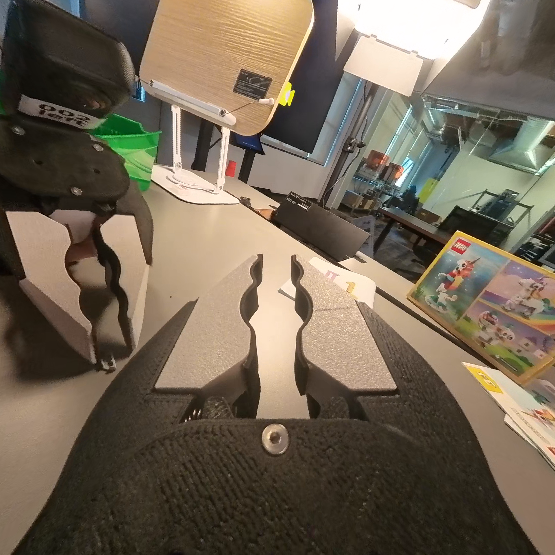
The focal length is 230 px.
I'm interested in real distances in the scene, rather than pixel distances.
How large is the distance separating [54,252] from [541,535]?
380 millimetres

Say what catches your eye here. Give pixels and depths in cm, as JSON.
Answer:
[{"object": "white-legged wooden book stand", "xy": [222, 60], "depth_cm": 43.6}, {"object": "bright white ceiling light panel", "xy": [387, 57], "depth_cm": 55.0}]

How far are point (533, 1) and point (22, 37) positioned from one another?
4.109 metres

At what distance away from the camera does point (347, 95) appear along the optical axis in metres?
4.277

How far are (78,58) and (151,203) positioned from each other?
0.322 m

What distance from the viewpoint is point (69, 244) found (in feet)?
0.495

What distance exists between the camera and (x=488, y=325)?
13.56 inches

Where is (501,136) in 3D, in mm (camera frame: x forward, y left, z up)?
(4501, -4339, 2724)

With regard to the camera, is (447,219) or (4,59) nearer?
(4,59)

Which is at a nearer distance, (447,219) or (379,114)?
(447,219)

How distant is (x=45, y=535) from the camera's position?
41 millimetres

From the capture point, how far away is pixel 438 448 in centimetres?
5.2

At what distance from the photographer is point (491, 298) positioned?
0.343 m

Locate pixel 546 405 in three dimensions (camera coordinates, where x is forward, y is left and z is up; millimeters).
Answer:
(298, -345, -164)

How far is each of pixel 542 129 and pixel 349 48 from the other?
5.863 metres

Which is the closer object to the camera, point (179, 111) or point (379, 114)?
point (179, 111)

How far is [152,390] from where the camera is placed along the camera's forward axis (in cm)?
6.4

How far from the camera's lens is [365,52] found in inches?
21.91
